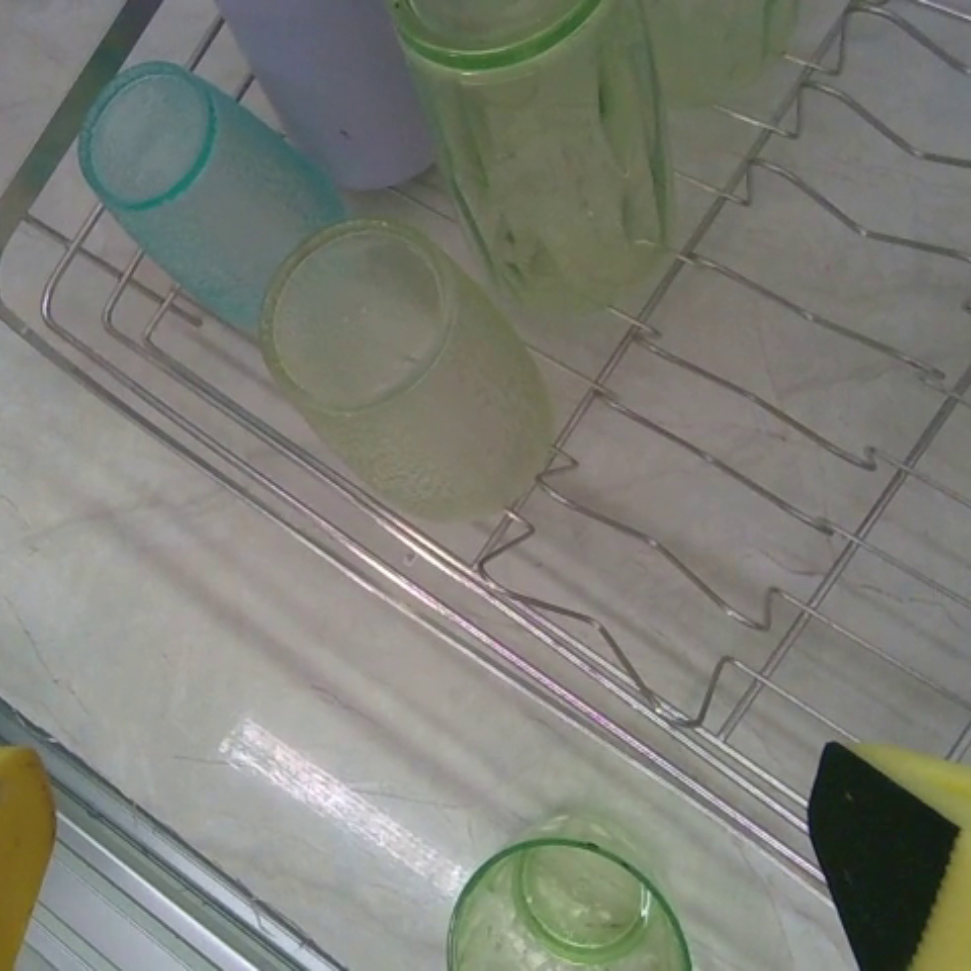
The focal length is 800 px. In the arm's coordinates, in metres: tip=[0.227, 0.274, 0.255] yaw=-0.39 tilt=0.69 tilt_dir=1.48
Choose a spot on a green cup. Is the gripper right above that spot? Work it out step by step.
Green cup: at (569, 917)
Going straight down, the gripper lands at: (571, 683)
Gap right in the picture ~ -0.004 m
Gap up in the picture ~ -0.090 m
Picture right, in the arm's axes = (cos(yaw), sin(yaw)) = (cos(-0.39), sin(-0.39)) = (0.925, -0.380)
Picture up, in the arm's axes = (-sin(yaw), cos(yaw)) = (0.380, 0.925)
Move = gap right * picture right + gap up * picture up = -0.004 * (0.925, -0.380) + (-0.090) * (0.380, 0.925) = (-0.038, -0.082) m
Goal = tip + move = (0.227, 0.274) + (-0.038, -0.082) = (0.189, 0.192) m
Length of the move = sqrt((-0.038)**2 + (-0.082)**2) = 0.090 m
Lined up (within 0.02 m)? 0.090 >= 0.02, so no
